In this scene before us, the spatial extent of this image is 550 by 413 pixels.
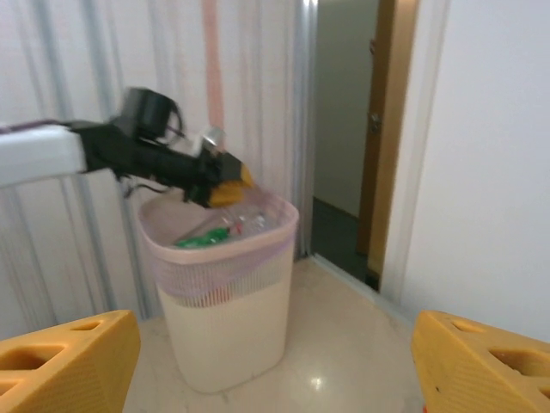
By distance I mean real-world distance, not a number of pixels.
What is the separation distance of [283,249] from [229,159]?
0.535ft

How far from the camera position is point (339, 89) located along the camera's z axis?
2.84m

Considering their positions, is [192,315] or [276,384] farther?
[276,384]

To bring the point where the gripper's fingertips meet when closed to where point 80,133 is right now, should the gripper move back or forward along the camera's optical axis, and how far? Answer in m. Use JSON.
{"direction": "forward", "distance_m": 0.306}

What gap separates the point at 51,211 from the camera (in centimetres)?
64.8

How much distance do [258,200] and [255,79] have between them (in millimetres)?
313

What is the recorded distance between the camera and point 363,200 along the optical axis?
7.750 ft

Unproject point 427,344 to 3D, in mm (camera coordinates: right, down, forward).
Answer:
(40, 36, 86)

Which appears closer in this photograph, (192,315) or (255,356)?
(192,315)

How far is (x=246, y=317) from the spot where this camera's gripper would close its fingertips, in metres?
0.47

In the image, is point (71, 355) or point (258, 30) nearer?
point (71, 355)

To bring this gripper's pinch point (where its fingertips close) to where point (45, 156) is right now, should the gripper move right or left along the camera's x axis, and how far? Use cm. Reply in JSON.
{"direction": "left", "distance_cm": 25.6}

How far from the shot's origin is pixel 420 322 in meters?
0.09

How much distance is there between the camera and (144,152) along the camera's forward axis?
0.47 metres

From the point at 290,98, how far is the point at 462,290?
600 millimetres

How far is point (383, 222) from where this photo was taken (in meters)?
0.86

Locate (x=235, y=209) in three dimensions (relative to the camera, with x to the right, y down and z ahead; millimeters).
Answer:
(-77, 10, 705)

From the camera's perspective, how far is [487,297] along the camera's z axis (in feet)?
2.21

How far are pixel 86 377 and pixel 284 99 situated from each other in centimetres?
84.8

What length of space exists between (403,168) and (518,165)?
0.777 feet

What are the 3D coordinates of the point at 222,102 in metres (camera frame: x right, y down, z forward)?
(-0.116, -0.232, 0.773)

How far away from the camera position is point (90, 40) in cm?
60.0

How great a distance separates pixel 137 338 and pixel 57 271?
2.371 ft

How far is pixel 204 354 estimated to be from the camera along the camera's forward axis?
0.54 metres

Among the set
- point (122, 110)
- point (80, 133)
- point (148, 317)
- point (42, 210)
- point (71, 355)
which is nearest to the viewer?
point (71, 355)

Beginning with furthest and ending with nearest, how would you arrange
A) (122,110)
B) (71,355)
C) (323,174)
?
1. (323,174)
2. (122,110)
3. (71,355)

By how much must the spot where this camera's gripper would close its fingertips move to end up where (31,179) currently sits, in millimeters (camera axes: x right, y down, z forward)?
(-270, -62, 280)
